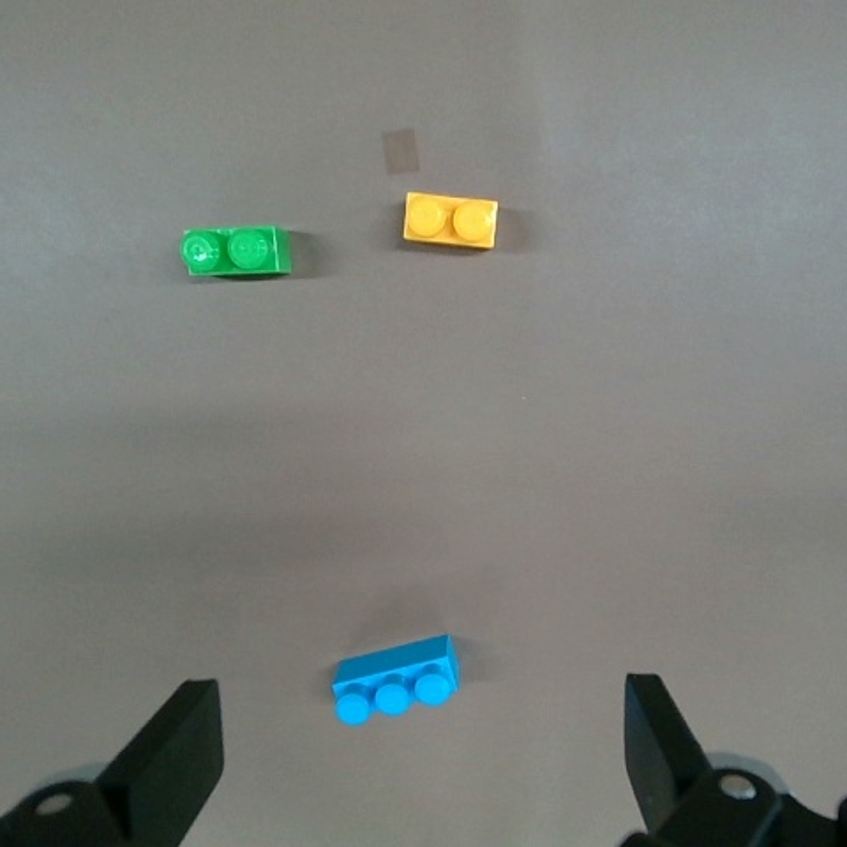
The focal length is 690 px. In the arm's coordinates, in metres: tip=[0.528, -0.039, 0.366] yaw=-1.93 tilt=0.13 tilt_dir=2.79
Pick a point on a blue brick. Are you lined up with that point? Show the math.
Blue brick: pixel (383, 680)
Spot straight below the gripper: (455, 409)
Error right in the image ~ -0.061 m
Error up in the image ~ -0.208 m
Image right, in the arm's axes = (cos(yaw), sin(yaw)) = (cos(-1.93), sin(-1.93)) = (-0.352, -0.936)
Image up, in the arm's axes = (-sin(yaw), cos(yaw)) = (0.936, -0.352)
Move = error right * image right + error up * image up = -0.061 * (-0.352, -0.936) + (-0.208) * (0.936, -0.352) = (-0.173, 0.130) m
Goal = tip + move = (0.528, -0.039) + (-0.173, 0.130) = (0.355, 0.091) m
Distance to move = sqrt((-0.173)**2 + 0.130**2) = 0.216 m
Lined up (within 0.02 m)? 0.216 >= 0.02, so no
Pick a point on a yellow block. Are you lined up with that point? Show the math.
Yellow block: pixel (457, 221)
Spot straight below the gripper: (455, 409)
Error right in the image ~ 0.007 m
Error up in the image ~ 0.136 m
Image right, in the arm's axes = (cos(yaw), sin(yaw)) = (cos(-1.93), sin(-1.93)) = (-0.352, -0.936)
Image up, in the arm's axes = (-sin(yaw), cos(yaw)) = (0.936, -0.352)
Move = error right * image right + error up * image up = 0.007 * (-0.352, -0.936) + 0.136 * (0.936, -0.352) = (0.125, -0.054) m
Goal = tip + move = (0.528, -0.039) + (0.125, -0.054) = (0.653, -0.093) m
Distance to move = sqrt(0.125**2 + (-0.054)**2) = 0.136 m
Lined up (within 0.02 m)? 0.136 >= 0.02, so no
